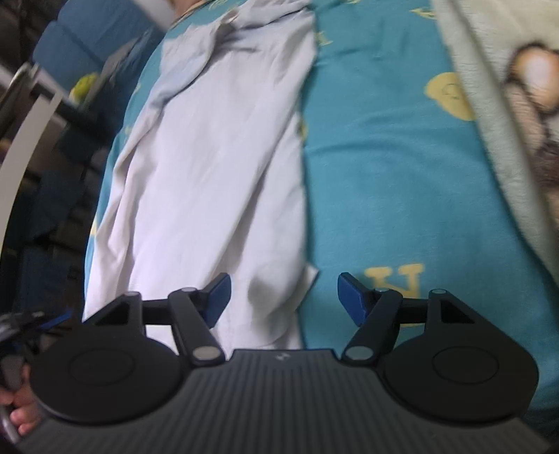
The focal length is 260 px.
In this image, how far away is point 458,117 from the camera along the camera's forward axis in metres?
0.182

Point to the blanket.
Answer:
[508,115]

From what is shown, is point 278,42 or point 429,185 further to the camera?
point 278,42

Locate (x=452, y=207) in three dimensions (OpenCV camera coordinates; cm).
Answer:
(13.1, -1.4, 16.5)

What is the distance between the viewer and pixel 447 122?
0.186 m

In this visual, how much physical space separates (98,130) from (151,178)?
29.27 inches

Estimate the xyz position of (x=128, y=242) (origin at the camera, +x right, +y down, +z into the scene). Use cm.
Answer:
(-20.3, 2.2, 30.7)

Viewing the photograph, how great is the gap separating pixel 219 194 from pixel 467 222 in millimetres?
218

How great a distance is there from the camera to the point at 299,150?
0.229 m

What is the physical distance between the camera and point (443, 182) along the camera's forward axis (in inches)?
6.83

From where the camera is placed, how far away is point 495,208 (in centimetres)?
14.8

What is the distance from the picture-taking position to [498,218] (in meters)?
0.144

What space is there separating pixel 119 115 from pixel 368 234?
123.3 centimetres

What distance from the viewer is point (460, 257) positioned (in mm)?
151

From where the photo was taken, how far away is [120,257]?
0.298 metres

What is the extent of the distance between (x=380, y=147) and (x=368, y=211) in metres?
0.062

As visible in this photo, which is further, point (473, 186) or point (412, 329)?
point (473, 186)
